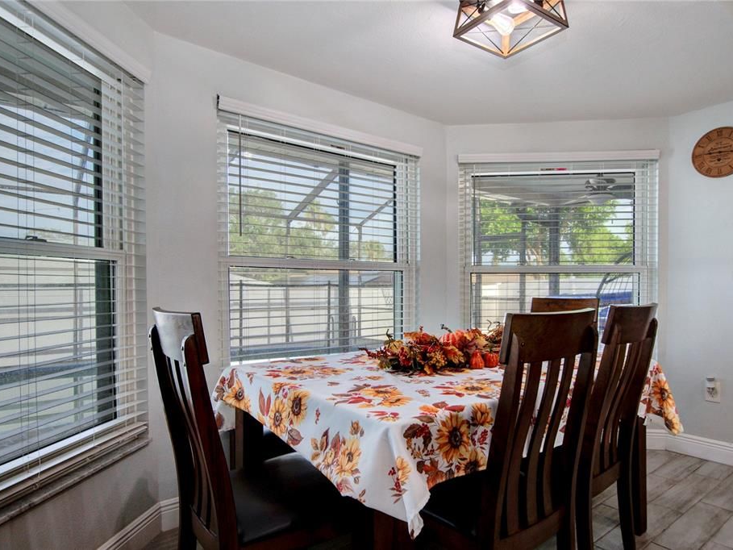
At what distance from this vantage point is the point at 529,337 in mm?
1180

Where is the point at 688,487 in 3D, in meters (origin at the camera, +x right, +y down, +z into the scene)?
(1.76, 1.16, 2.57)

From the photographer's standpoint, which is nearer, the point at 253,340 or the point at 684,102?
the point at 253,340

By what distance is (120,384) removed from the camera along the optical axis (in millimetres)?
1913

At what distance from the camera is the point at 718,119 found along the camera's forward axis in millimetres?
3002

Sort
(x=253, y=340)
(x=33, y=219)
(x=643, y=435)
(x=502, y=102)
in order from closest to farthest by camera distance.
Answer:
1. (x=33, y=219)
2. (x=643, y=435)
3. (x=253, y=340)
4. (x=502, y=102)

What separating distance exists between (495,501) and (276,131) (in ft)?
6.89

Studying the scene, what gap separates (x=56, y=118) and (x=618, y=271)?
11.0 ft

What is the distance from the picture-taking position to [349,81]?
267 centimetres

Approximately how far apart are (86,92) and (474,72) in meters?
1.85

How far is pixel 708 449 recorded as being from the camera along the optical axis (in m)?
3.00

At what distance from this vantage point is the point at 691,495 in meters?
2.47

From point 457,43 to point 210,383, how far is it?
6.66 feet

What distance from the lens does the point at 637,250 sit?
10.8ft

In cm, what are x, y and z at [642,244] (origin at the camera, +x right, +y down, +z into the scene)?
(193, -21, 328)

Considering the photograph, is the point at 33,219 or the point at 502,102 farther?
the point at 502,102

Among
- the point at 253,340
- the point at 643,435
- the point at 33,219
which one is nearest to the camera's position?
the point at 33,219

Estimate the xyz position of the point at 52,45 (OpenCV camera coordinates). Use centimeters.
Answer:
(-110, -80, 164)

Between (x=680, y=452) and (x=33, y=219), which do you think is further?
(x=680, y=452)

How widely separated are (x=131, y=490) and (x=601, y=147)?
3.45 m

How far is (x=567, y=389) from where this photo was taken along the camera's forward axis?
130 centimetres

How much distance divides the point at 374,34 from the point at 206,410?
179 cm

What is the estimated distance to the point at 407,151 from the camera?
10.3ft
